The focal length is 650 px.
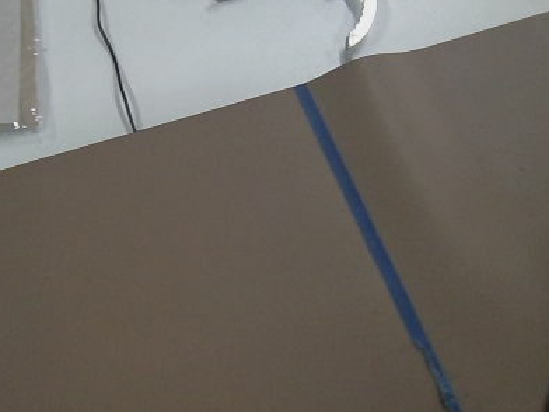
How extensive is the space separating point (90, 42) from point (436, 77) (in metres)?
0.320

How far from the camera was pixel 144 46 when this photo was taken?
0.613 m

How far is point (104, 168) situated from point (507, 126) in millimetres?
288

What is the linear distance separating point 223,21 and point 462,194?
0.304m

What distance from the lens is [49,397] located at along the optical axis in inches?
14.55

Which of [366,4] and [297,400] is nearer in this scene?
[297,400]

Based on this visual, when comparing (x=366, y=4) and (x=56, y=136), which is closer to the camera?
(x=56, y=136)

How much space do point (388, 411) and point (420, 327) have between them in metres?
0.057

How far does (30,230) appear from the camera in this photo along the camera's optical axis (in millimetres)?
413

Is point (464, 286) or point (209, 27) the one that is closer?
point (464, 286)

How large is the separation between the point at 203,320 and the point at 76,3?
383mm

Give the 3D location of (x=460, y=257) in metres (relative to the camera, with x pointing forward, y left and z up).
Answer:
(0.436, -0.121, -0.034)

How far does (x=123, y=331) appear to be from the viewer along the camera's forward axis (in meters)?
0.391

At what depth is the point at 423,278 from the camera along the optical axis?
42.6 cm

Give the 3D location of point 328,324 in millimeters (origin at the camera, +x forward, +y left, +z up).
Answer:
(406, -33, -74)

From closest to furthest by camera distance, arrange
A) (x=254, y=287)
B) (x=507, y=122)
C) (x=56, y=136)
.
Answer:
1. (x=254, y=287)
2. (x=507, y=122)
3. (x=56, y=136)

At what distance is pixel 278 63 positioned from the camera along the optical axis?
0.619 metres

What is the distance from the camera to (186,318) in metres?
0.398

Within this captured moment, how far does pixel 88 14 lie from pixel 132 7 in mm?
42

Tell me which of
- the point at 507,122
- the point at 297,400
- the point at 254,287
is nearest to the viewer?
the point at 297,400

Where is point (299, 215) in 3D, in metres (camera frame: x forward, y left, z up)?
(0.437, -0.016, -0.006)

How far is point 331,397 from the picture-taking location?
0.387 metres

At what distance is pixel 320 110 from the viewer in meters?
0.475
